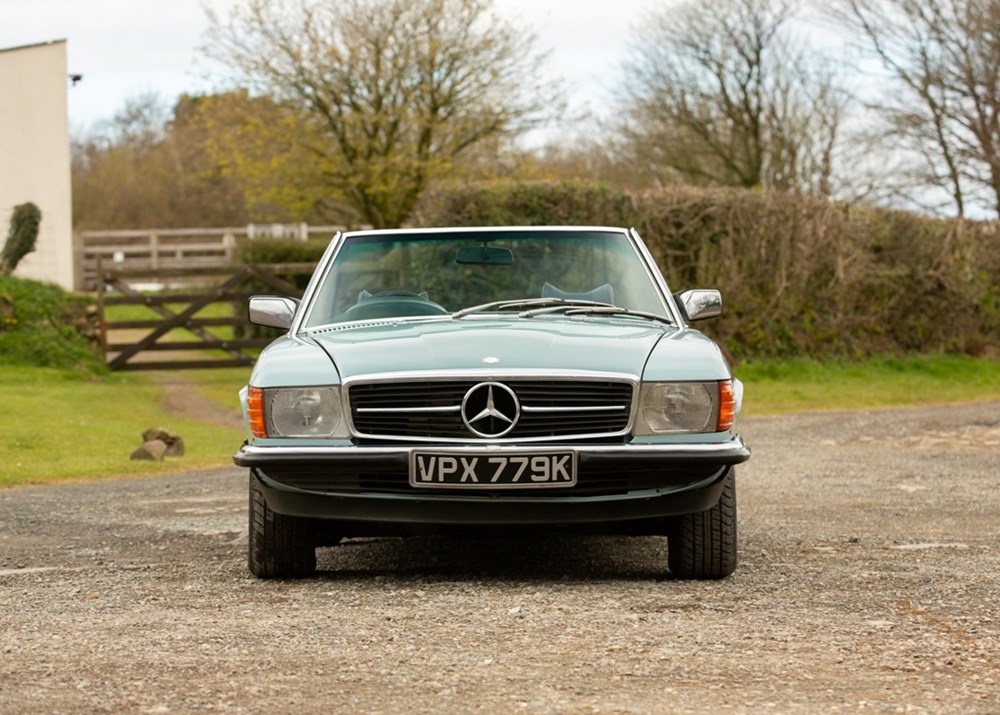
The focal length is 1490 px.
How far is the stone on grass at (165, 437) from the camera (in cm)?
1406.2
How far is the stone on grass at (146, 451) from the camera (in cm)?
1356.2
